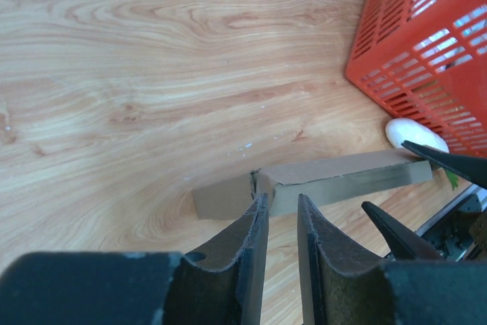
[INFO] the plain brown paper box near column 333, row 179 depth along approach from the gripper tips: 0.04 metres
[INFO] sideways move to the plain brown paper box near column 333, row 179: right 0.04 metres
